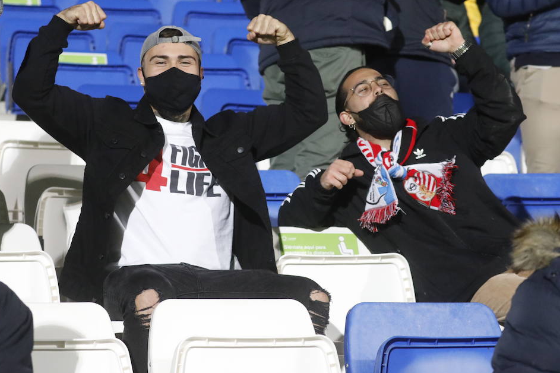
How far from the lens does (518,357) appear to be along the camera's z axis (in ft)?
14.5

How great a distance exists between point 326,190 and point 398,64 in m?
1.78

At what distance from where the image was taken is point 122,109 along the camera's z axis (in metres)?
7.62

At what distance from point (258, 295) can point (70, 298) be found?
2.64 ft

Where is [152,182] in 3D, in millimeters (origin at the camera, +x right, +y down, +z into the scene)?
(-449, -16, 7492)

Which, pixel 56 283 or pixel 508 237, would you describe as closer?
pixel 56 283

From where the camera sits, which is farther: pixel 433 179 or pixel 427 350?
pixel 433 179

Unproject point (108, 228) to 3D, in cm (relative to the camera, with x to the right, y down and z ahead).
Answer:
(-58, 14, 722)

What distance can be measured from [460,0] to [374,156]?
6.84 ft

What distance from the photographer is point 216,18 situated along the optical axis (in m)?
14.2

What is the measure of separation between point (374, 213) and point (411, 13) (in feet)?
5.93

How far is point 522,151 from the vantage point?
1133cm

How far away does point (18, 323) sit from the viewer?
4577 mm

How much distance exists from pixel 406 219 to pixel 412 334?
2.18m

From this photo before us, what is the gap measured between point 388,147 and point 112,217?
5.33 feet

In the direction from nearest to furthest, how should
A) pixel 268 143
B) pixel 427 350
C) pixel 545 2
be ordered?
pixel 427 350 < pixel 268 143 < pixel 545 2

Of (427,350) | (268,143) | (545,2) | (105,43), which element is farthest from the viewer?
(105,43)

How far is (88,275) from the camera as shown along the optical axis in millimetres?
7167

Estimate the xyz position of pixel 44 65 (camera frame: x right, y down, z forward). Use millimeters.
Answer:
(-795, -410, 7182)

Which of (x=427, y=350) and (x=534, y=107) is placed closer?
(x=427, y=350)

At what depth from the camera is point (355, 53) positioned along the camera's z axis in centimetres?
899

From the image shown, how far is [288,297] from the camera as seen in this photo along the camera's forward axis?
673cm

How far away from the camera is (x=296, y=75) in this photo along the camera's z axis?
25.5 feet
